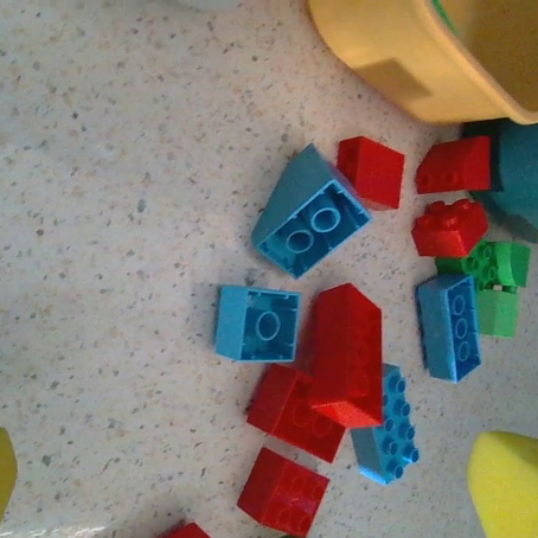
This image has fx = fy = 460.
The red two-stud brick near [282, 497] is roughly 3.8 cm across.
